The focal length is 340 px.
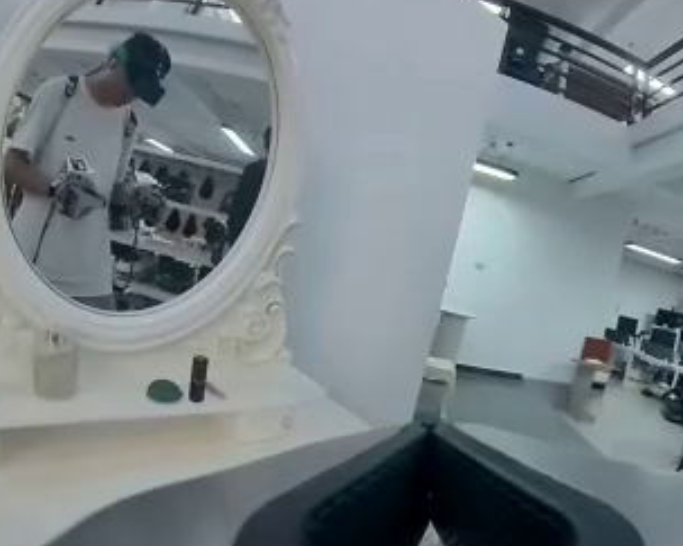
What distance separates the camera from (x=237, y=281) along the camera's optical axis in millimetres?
649

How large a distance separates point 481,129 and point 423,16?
1.396ft

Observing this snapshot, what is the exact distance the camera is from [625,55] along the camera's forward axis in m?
2.162

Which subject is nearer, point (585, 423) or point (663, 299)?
point (585, 423)

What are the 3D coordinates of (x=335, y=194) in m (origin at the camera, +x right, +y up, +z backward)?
(-0.020, 0.219, -0.949)

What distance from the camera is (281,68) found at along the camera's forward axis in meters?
0.603

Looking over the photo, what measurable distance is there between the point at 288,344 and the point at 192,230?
1.464 ft

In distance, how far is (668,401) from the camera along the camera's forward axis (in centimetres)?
303.2

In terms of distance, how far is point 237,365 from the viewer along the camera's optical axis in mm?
681

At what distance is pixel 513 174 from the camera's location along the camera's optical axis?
291.2 cm

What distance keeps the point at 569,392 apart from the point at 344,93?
4.171m

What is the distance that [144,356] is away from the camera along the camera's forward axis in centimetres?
56.1

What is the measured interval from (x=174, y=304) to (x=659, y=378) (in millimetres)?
5756

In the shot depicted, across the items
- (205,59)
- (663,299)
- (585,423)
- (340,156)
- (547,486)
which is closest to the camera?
(547,486)

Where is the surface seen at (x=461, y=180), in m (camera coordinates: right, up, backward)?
(0.357, 0.283, -0.961)

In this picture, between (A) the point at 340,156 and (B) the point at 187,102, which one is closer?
(B) the point at 187,102

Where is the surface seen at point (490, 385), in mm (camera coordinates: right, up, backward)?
(1566, -1255, -3348)

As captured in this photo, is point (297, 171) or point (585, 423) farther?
point (585, 423)

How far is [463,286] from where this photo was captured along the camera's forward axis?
3516 millimetres

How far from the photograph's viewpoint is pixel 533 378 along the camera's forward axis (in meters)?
3.471

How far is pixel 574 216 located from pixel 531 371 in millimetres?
1953

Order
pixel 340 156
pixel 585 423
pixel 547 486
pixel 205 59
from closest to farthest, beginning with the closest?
pixel 547 486
pixel 205 59
pixel 340 156
pixel 585 423

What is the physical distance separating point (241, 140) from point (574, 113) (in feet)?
9.342
